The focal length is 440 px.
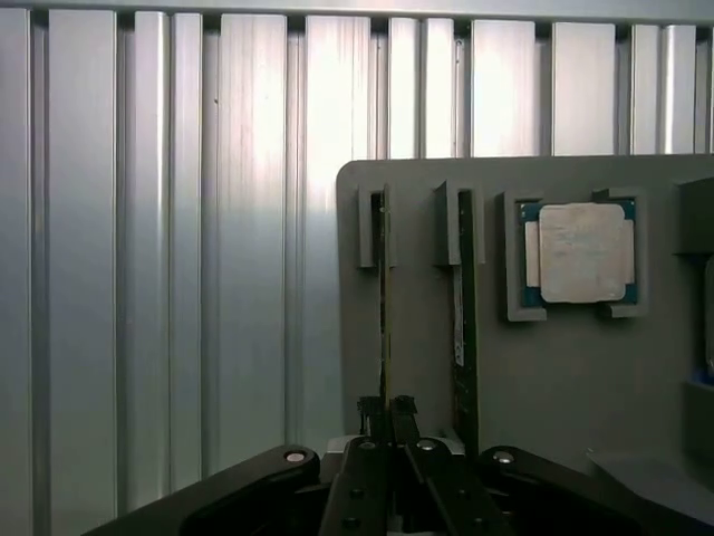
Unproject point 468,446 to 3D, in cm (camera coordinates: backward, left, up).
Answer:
(-18.6, -4.8, -7.3)

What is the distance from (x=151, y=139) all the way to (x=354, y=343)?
0.443ft

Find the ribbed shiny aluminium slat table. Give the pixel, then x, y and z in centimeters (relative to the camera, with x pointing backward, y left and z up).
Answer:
(222, 279), at (-20.7, 6.3, -0.3)

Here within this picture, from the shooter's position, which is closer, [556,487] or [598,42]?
[556,487]

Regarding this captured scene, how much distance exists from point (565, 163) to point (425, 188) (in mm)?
67

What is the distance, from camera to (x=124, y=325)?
206mm

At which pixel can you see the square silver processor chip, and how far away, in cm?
[580, 251], 19.0 cm

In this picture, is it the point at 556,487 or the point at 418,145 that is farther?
the point at 418,145

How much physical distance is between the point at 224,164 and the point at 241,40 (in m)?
0.060

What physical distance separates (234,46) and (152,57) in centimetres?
3.9

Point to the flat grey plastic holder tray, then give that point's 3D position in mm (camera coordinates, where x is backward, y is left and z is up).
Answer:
(558, 380), at (-204, -95, -50)

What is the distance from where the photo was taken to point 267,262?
20.7 cm

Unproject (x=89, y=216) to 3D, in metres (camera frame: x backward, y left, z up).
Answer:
(-0.204, 0.125, 0.027)

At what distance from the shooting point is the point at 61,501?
20.5cm

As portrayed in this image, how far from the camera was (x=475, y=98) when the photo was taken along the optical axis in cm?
21.0

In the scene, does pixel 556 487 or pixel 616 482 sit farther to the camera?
pixel 616 482

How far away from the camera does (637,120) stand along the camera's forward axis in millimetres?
213

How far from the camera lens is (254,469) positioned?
9.4cm

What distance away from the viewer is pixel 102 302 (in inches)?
8.05

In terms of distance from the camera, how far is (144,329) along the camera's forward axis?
20.6cm

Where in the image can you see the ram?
(386,302)
